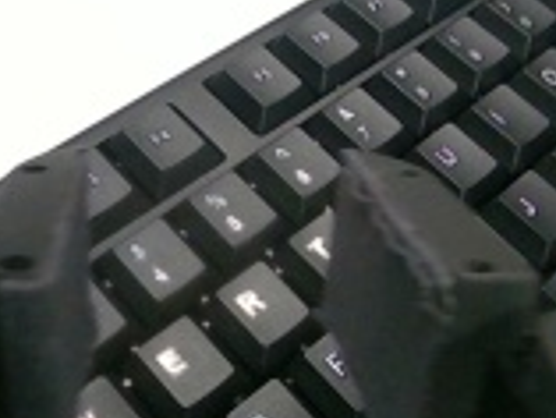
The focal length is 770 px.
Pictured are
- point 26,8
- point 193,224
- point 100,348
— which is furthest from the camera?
point 26,8

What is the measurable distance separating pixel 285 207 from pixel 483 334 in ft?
0.262

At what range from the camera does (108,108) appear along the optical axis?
0.620ft

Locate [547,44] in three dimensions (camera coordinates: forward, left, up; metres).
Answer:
(0.200, -0.063, 0.038)

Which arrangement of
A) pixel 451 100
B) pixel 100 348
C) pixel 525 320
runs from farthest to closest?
1. pixel 451 100
2. pixel 100 348
3. pixel 525 320

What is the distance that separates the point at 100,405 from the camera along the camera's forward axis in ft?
0.410

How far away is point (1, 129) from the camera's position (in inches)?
7.05

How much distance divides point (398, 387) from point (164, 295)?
5.9 centimetres

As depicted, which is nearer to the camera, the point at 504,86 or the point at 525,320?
the point at 525,320

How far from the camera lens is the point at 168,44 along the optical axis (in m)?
0.206

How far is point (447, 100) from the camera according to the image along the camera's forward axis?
180 millimetres

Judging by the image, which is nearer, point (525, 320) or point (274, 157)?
point (525, 320)

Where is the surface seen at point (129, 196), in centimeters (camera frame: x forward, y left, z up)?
(14.9, 2.9, 0.2)

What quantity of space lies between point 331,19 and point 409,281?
0.382ft

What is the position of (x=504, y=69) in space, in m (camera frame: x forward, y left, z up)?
(0.191, -0.051, 0.032)

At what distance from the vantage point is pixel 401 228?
90mm

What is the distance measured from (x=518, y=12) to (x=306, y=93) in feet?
0.196

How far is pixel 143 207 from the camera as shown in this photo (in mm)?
152

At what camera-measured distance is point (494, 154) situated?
0.177 meters

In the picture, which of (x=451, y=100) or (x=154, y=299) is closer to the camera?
(x=154, y=299)

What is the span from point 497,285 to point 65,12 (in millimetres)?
159

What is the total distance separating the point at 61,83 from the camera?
19.1 centimetres

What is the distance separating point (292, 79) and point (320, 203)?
0.031 meters
